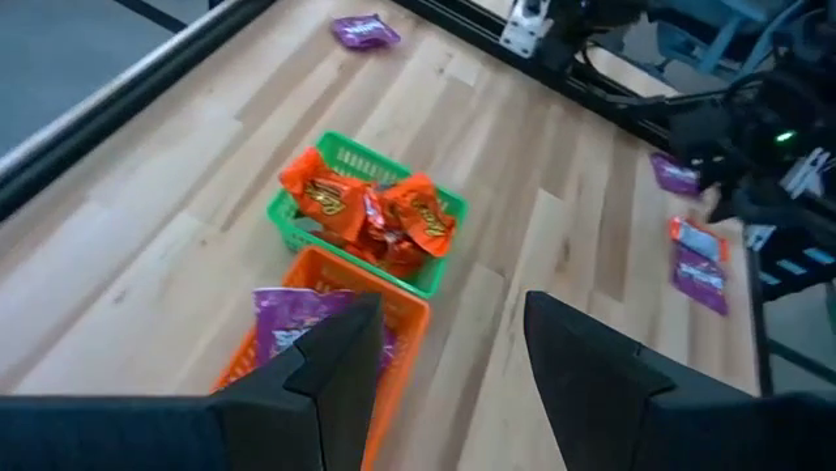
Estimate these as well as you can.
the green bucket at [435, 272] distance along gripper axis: 9.3 in
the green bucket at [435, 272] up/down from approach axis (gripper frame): down: 3.8 in
